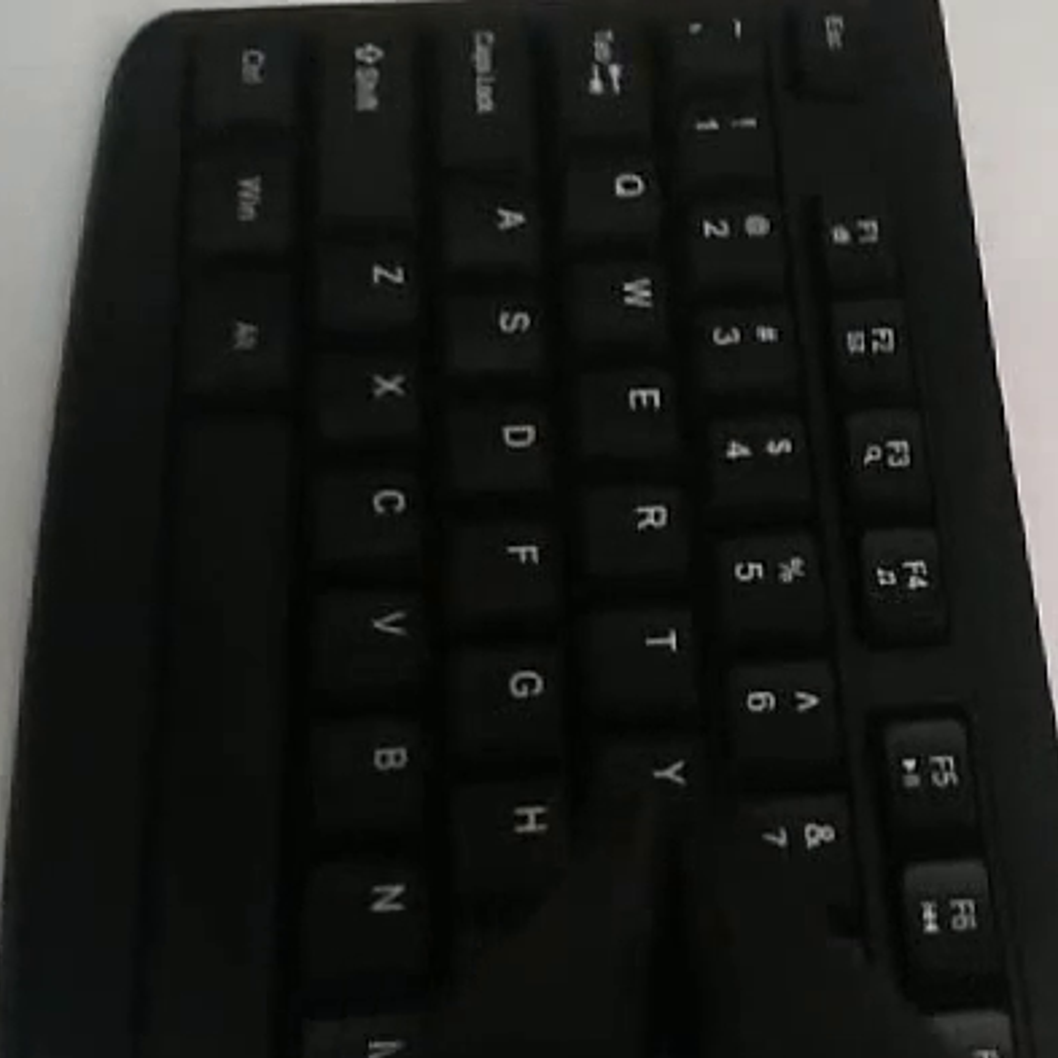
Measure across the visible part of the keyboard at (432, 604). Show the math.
Actual size ~ 14.3 cm
Endpoints: (27, 662), (1019, 522)
Size in pixels = sqrt((1019 - 27)**2 + (662 - 522)**2) = 1002 px
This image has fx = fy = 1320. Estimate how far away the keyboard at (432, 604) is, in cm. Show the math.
Depth = focal length * actual size / size in pixels = 1320 * 14.3 / 1002 = 18.8 cm
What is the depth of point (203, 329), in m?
0.200
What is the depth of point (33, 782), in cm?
18.2
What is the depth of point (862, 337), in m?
0.200
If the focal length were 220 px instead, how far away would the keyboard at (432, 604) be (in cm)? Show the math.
Depth = focal length * actual size / size in pixels = 220 * 14.3 / 1002 = 3.1 cm
